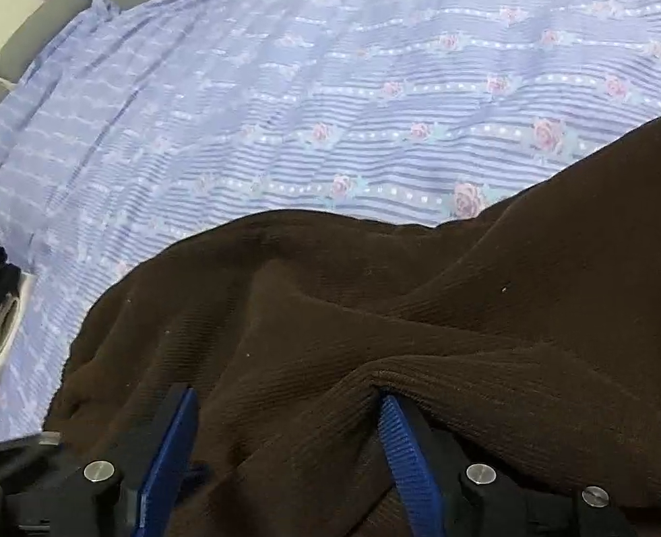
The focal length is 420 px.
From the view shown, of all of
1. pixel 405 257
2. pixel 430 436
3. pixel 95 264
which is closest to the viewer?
pixel 430 436

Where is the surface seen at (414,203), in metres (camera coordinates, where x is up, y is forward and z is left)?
(0.036, 0.229, -0.048)

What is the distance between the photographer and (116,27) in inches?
33.28

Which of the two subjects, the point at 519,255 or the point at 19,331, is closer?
the point at 519,255

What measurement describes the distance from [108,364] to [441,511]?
0.227m

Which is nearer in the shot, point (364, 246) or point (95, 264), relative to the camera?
point (364, 246)

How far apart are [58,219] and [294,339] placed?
619mm

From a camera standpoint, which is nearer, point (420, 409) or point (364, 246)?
point (420, 409)

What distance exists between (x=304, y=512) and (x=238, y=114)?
37.3 centimetres

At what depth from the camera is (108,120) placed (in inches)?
27.83

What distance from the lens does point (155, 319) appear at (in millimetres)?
227

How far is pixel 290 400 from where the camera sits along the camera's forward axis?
15.6cm

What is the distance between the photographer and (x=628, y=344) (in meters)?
0.123

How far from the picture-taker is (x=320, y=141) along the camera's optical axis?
30.1 centimetres

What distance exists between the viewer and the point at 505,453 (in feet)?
0.286

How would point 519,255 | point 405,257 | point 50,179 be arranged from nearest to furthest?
point 519,255 < point 405,257 < point 50,179

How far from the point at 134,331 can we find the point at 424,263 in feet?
0.559

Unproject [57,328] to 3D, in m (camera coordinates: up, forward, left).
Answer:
(-0.071, 0.409, 0.320)

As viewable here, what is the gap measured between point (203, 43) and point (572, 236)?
2.457ft

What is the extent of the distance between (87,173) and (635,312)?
2.436 feet

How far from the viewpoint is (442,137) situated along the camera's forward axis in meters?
0.243

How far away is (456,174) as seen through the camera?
0.224 meters

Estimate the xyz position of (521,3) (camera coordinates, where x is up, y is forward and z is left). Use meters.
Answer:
(0.224, 0.273, -0.171)
